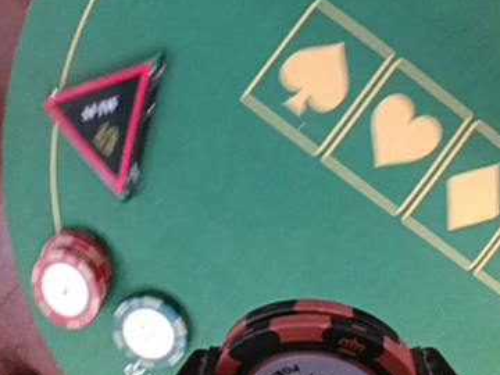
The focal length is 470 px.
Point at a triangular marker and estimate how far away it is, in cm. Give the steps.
Location: (103, 113)
Endpoints: (102, 78), (137, 180)
Size in the image = √((137 − 102)² + (180 − 78)²) = 108 px
Actual size ≈ 5.0 cm
Distance from the camera = focal length × actual size / size in the image = 470 × 5.0 / 108 = 21.8 cm
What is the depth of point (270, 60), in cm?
20.9
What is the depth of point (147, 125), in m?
0.21
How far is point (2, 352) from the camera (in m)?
0.22
